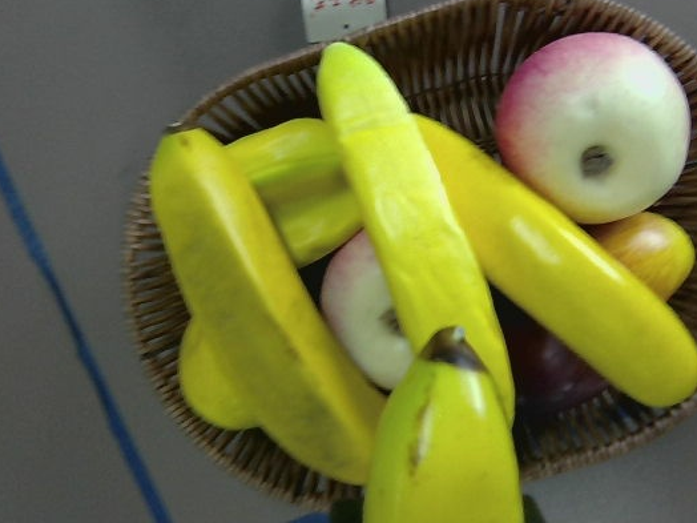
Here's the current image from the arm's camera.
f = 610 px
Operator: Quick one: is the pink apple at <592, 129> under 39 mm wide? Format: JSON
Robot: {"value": false}
